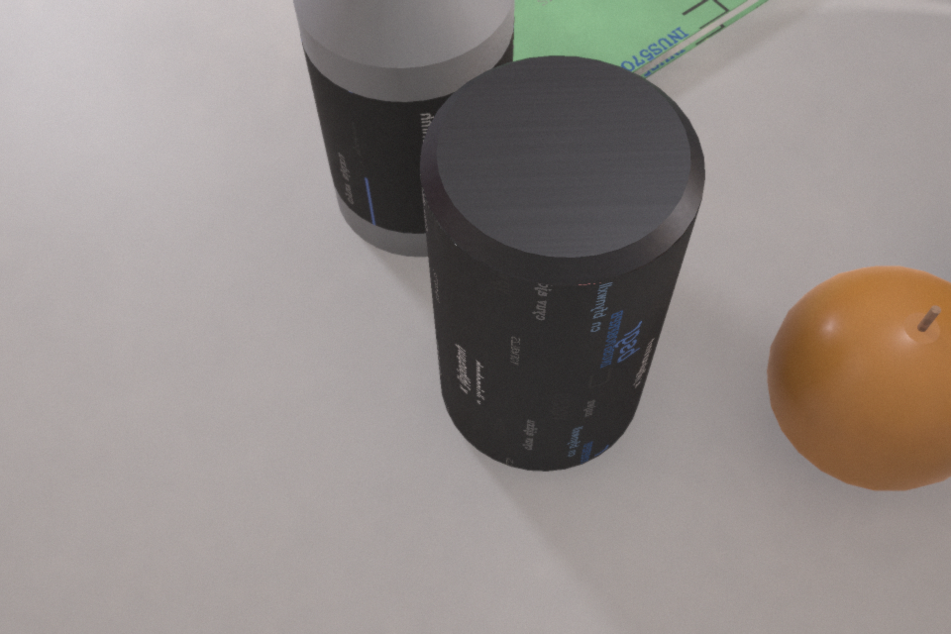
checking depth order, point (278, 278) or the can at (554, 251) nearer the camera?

can at (554, 251)

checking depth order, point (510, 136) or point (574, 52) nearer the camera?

point (510, 136)

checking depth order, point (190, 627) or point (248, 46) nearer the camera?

point (190, 627)

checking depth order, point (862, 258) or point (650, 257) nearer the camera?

point (650, 257)

